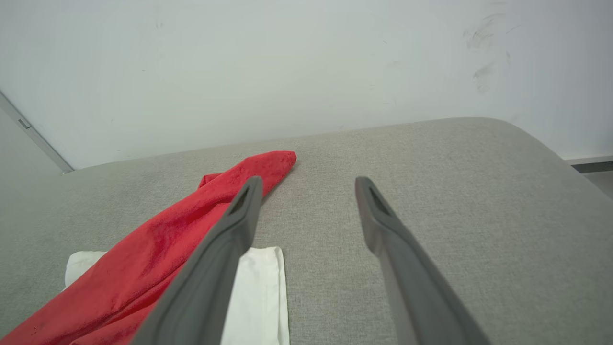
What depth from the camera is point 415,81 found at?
571 mm

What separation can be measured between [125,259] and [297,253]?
0.604 ft

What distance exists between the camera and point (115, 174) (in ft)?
1.655

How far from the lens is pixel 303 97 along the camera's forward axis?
2.040 ft

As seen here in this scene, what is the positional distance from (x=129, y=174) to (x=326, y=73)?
50.4cm

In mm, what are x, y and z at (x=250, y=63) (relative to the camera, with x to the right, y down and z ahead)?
(-136, -266, 581)

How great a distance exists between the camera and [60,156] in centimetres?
84.0

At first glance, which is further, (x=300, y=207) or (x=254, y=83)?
(x=254, y=83)

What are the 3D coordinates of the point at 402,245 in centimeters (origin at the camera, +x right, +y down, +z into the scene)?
(3.1, 2.4, 7.3)

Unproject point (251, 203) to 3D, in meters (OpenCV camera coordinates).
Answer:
(-0.021, 0.013, 0.091)

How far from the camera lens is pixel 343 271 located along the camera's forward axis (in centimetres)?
23.5

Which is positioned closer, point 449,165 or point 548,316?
point 548,316

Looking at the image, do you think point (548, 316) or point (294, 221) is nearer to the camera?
point (548, 316)

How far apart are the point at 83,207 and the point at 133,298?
311 mm

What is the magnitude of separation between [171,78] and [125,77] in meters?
0.139

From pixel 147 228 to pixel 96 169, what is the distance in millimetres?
451

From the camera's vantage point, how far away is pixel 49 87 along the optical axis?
0.668 meters

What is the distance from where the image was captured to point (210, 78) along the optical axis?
61.3 cm

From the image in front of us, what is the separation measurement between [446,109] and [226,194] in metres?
0.594

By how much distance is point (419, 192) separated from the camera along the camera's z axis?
0.299m

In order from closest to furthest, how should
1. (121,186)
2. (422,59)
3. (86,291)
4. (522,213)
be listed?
(86,291)
(522,213)
(121,186)
(422,59)

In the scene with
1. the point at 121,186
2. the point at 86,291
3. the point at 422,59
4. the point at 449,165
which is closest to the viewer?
the point at 86,291

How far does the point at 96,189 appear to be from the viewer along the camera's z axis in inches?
18.06
